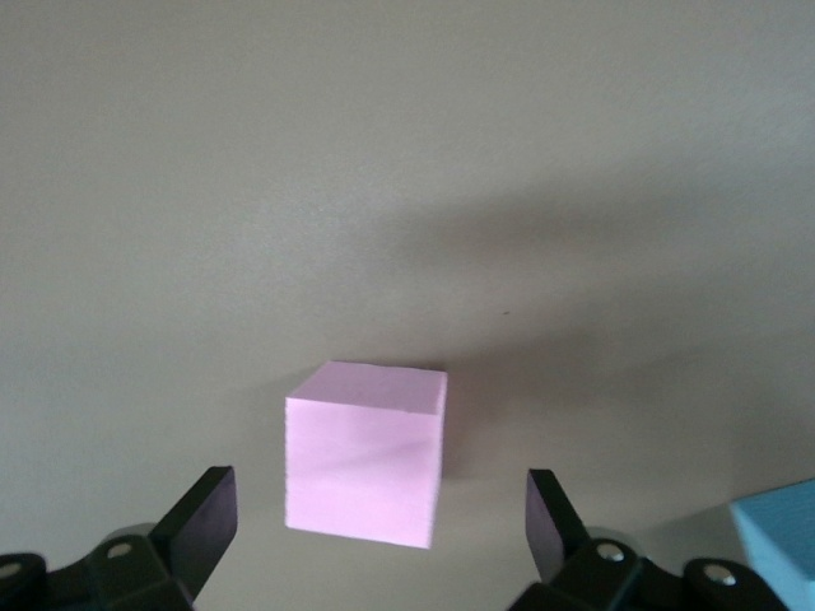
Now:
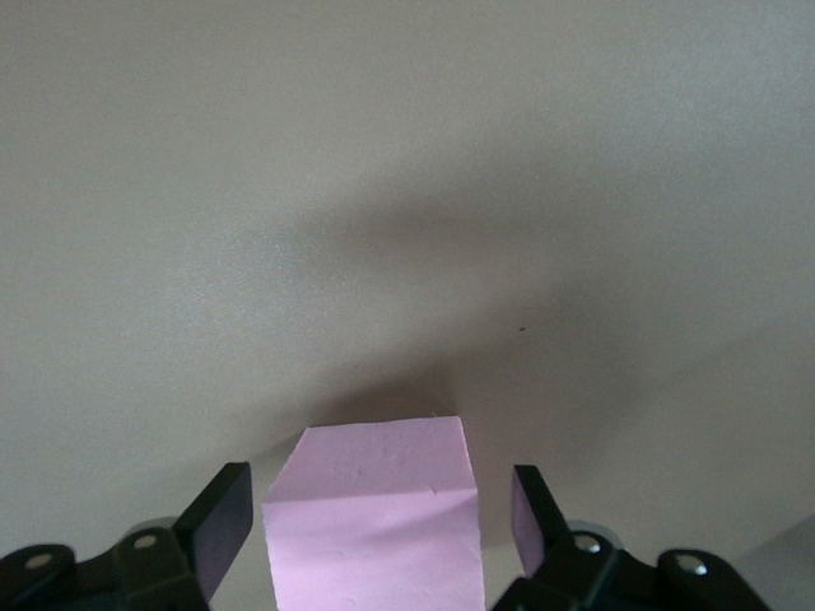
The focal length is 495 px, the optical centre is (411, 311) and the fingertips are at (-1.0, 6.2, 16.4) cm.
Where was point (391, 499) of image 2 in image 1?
[376, 411]
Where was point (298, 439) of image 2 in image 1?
[320, 367]
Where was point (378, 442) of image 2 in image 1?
[378, 378]
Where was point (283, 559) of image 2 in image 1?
[296, 440]
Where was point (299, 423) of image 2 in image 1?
[321, 358]
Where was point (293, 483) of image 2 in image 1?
[312, 390]
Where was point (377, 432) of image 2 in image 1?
[380, 372]
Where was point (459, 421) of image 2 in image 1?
[444, 375]
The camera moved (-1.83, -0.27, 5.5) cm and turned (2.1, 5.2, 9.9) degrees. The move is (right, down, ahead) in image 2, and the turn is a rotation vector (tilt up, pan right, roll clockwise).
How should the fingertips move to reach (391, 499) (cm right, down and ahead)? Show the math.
Same point in image 1: (376, 411)
Lens distortion: small
Without the rotation = (376, 411) rotated by (-2.1, -5.2, -9.9) degrees = (350, 439)
Parallax in y = 439 − 499 = -60 px
Pixels from centre = 439 − 311 = 128 px
Depth = (focal length × move down − pixels from centre × move ahead) ÷ parallax = (495 × (-0.27) − 128 × 5.5) ÷ (-60) = (-133.65 − 704) ÷ (-60) = -837.65 ÷ (-60) = 14.0 cm
Right of the camera = (x − centre x) × depth ÷ focal length = (391 − 411) × 14.0 ÷ 495 = -0.6 cm
Down from the camera = (y − centre y) × depth ÷ focal length = (499 − 311) × 14.0 ÷ 495 = 5.3 cm
Offset = (right, down, depth) − fingertips = (-0.6, 5.3, 14.0) − (-1.0, 6.2, 16.4) = (0.4, -0.9, -2.4) cm
Between the fingers? maybe
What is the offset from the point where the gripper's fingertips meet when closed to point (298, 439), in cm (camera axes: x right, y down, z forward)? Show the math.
Same point in image 1: (320, 367)
Lens distortion: small
Without the rotation = (320, 367) rotated by (-2.1, -5.2, -9.9) degrees = (285, 406)
Parallax in y = 406 − 439 = -33 px
Pixels from centre = 406 − 311 = 95 px
Depth = (focal length × move down − pixels from centre × move ahead) ÷ parallax = (495 × (-0.27) − 95 × 5.5) ÷ (-33) = (-133.65 − 522.5) ÷ (-33) = -656.15 ÷ (-33) = 19.9 cm
Right of the camera = (x − centre x) × depth ÷ focal length = (298 − 411) × 19.9 ÷ 495 = -4.5 cm
Down from the camera = (y − centre y) × depth ÷ focal length = (439 − 311) × 19.9 ÷ 495 = 5.1 cm
Offset = (right, down, depth) − fingertips = (-4.5, 5.1, 19.9) − (-1.0, 6.2, 16.4) = (-3.5, -1.1, 3.5) cm
Between the fingers? no
